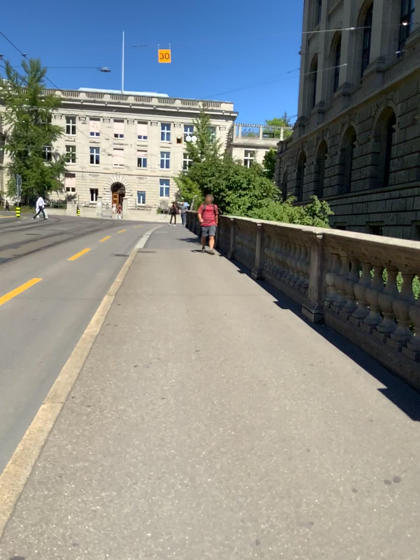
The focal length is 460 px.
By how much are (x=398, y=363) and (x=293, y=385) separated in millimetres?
887

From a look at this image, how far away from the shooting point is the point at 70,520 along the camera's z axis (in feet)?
6.59

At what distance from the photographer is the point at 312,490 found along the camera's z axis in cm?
225

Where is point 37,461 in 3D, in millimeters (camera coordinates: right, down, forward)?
(-921, 971, 2463)

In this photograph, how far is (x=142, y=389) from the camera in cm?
336

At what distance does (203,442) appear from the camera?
270 centimetres

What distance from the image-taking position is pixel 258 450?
2.61 meters

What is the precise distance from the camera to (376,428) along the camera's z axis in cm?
284

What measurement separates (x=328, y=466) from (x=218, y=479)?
0.59 meters

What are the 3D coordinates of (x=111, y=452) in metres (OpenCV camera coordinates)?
(-0.55, 0.96, 2.55)

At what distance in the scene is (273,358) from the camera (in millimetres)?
4059

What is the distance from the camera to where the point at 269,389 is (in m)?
3.44

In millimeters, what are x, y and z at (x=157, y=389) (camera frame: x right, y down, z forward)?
(-388, 807, 3375)

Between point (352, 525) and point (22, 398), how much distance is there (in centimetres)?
241

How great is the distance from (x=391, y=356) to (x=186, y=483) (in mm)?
2227

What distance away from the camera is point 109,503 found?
2.13 meters
